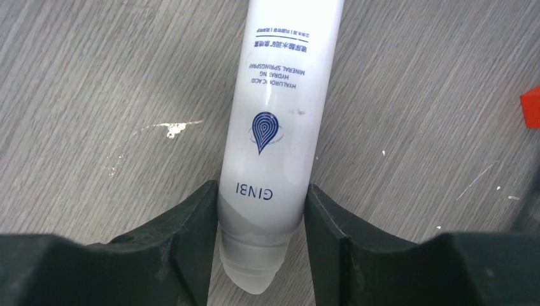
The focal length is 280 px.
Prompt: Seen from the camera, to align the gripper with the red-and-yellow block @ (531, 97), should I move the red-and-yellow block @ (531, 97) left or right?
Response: Left

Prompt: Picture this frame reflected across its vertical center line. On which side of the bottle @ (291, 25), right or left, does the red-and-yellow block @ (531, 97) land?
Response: Left

